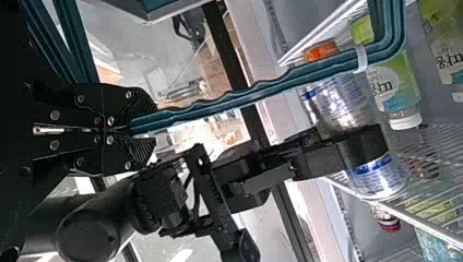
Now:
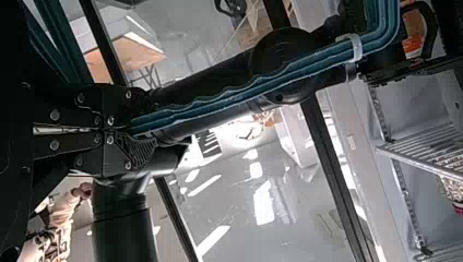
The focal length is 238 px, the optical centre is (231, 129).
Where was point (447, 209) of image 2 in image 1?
[377, 227]
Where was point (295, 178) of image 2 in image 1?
hidden
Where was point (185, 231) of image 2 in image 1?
[135, 259]
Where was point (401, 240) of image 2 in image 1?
[341, 256]
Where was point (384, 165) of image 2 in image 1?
[327, 187]
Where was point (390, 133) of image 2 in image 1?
hidden
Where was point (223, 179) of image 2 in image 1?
hidden
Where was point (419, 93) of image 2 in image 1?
hidden
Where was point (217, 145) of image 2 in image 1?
hidden
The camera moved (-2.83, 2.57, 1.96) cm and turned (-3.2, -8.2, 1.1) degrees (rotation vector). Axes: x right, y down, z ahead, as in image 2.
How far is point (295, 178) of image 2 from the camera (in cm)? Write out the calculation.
In image 1: hidden, so can't triangulate
Depth by eye ~ 65.9 cm
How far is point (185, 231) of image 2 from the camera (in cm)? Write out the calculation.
In image 1: (135, 259)
Lens distortion: small
Without the rotation = (135, 259) rotated by (3.2, 8.2, -1.1) degrees = (177, 238)
Shift in x = 177 - 185 = -8 px, too small to triangulate
Depth by eye ~ 76.4 cm
